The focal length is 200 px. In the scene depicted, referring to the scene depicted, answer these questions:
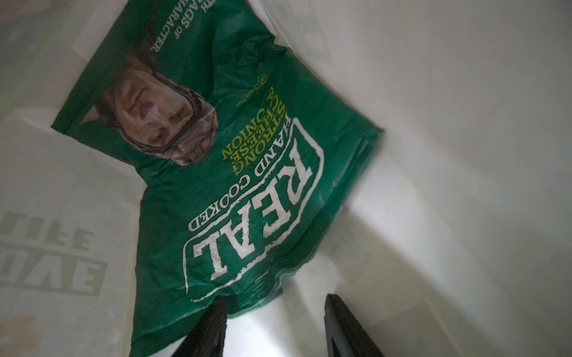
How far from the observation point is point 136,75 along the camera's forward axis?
0.147 metres

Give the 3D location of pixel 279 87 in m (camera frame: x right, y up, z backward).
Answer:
(0.003, 0.069, -0.142)

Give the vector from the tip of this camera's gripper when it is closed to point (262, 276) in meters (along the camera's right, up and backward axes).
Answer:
(-0.006, 0.005, -0.020)

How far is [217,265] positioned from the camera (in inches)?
5.16

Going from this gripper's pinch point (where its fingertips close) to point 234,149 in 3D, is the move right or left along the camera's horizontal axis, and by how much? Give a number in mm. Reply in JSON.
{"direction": "left", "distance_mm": 32}

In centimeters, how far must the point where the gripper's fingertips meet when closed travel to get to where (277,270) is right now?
1.9

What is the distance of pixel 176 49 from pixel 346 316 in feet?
0.596

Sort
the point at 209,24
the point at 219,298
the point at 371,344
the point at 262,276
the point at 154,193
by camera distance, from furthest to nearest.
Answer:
the point at 154,193, the point at 209,24, the point at 262,276, the point at 219,298, the point at 371,344

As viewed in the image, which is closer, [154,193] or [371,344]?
[371,344]

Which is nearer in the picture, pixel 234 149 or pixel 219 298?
pixel 219 298

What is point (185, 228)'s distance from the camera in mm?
158

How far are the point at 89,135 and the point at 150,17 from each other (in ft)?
0.324

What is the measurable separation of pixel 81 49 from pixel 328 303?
0.680ft

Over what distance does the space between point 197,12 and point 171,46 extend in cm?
2.7

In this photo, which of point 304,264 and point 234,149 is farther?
point 234,149

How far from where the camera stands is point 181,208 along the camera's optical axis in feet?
0.547

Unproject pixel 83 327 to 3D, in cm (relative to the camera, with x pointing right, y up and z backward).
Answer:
(-11.1, -7.3, -11.6)

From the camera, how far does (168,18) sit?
0.439 feet

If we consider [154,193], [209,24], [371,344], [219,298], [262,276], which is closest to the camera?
[371,344]

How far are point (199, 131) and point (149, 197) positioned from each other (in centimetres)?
7.7

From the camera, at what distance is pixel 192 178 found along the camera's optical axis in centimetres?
17.1

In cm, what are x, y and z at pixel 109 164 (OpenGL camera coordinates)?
(-14.7, 2.3, -17.8)

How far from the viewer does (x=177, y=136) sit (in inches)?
6.71

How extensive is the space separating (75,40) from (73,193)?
3.81 inches

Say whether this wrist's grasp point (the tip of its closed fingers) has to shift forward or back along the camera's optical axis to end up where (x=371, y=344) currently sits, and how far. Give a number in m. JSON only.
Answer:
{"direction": "back", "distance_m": 0.034}

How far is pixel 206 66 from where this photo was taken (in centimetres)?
15.2

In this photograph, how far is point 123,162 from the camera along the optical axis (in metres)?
0.180
